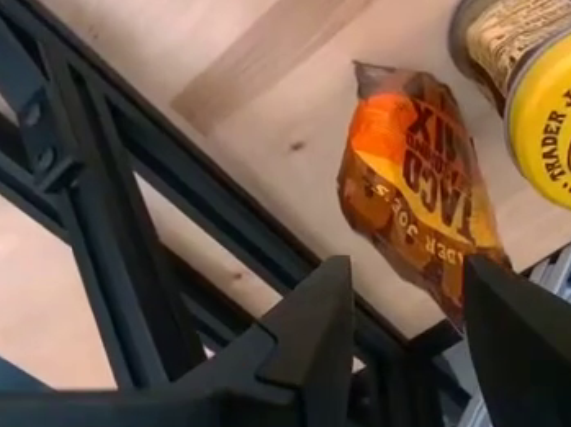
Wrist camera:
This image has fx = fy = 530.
<question>What's the lateral misalignment of the orange foil packet near (414, 197) relative to the jaws?</question>
<answer>0.008 metres right</answer>
<question>How much more forward travel do the fingers need to be level with the orange foil packet near (414, 197)?</question>
<answer>0.049 metres</answer>
